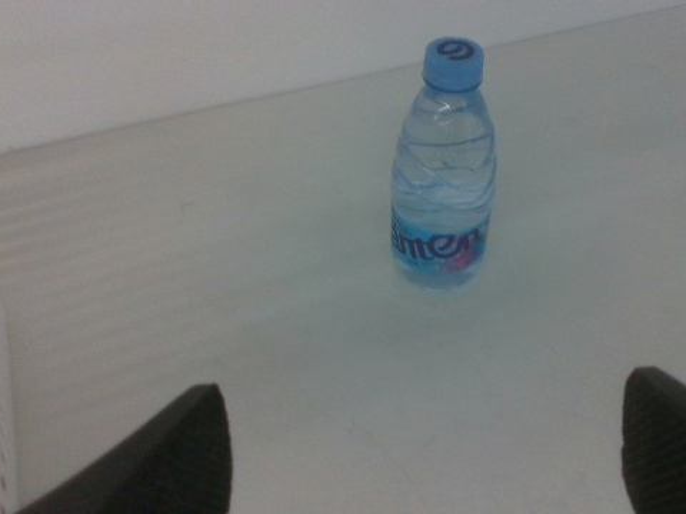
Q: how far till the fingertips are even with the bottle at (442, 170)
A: Approx. 10.3 inches.
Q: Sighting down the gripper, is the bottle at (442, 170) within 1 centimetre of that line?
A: nope
